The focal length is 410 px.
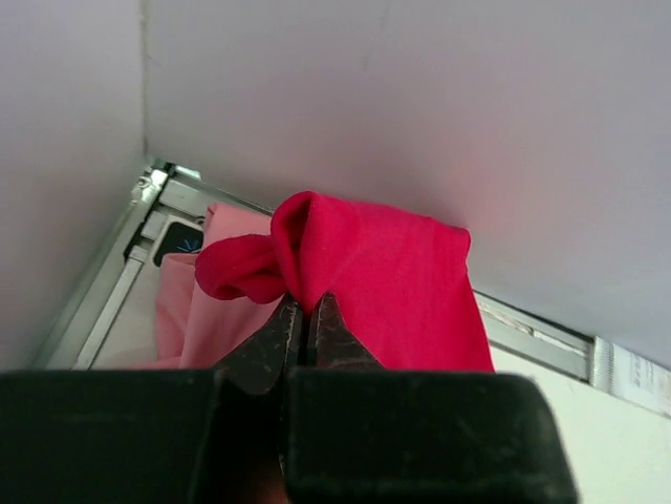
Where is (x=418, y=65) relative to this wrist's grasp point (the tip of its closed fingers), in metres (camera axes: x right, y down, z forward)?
(0.047, -0.104, 0.039)

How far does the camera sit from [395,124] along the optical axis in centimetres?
22.5

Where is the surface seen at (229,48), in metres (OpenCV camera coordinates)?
(-0.049, -0.104, 0.205)

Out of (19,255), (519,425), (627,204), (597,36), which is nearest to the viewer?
(519,425)

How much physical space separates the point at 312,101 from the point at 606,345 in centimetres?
39.7

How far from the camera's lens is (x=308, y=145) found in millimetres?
257

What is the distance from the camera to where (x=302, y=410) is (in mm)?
33

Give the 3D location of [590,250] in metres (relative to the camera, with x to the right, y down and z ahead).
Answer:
(0.185, -0.004, 0.286)

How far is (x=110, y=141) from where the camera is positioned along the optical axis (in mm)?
229

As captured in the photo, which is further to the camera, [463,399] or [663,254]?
[663,254]

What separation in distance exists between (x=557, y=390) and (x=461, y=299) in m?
0.176

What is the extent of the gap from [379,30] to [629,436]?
41.7 cm

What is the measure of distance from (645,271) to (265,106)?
0.287 m

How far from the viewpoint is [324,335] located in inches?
3.98

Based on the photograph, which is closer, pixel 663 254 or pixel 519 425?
pixel 519 425

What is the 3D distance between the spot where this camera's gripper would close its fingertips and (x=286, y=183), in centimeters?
16.6

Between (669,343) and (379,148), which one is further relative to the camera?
(669,343)

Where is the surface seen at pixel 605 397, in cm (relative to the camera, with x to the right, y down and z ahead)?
(25.8, 13.1, 37.8)

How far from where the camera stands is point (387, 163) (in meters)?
0.255

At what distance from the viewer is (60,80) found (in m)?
0.158

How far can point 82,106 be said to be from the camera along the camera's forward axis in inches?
7.22

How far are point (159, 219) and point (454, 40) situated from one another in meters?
0.221

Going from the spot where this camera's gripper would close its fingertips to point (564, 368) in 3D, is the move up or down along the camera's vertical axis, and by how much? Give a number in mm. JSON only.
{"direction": "down", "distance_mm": 92}

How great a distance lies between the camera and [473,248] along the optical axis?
0.320 meters

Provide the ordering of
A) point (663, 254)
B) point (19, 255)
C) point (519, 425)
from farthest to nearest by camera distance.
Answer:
point (663, 254) > point (19, 255) > point (519, 425)

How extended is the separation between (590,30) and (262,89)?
153 millimetres

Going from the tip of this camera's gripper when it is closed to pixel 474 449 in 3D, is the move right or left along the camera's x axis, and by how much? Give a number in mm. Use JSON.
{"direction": "right", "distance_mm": 16}
